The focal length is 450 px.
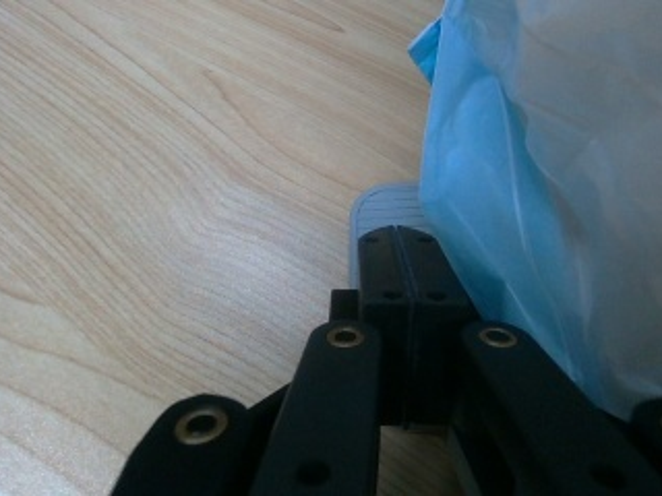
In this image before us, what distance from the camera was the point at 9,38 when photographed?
173 mm

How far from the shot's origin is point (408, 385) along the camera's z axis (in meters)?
0.080

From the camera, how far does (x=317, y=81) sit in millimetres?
173

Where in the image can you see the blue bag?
(613,187)

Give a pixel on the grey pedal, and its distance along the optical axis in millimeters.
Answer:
(381, 207), 142 millimeters

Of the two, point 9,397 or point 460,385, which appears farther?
point 9,397

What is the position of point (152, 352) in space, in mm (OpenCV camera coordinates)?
(-45, 26, 114)

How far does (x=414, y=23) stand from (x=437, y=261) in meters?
0.149

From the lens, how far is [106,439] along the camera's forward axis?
0.337ft

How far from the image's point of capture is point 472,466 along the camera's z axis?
6.8 cm

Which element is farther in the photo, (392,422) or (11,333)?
(11,333)

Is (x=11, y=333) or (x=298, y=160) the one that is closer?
(x=11, y=333)

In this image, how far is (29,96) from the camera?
0.519 feet

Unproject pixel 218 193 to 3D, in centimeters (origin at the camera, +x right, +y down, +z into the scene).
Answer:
(-3.5, -1.7, 14.1)

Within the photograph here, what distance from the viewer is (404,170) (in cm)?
15.1

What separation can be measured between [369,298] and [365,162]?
82 mm

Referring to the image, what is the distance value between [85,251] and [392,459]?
0.098 m

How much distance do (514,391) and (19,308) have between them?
119 millimetres

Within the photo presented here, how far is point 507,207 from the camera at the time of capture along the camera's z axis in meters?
0.095
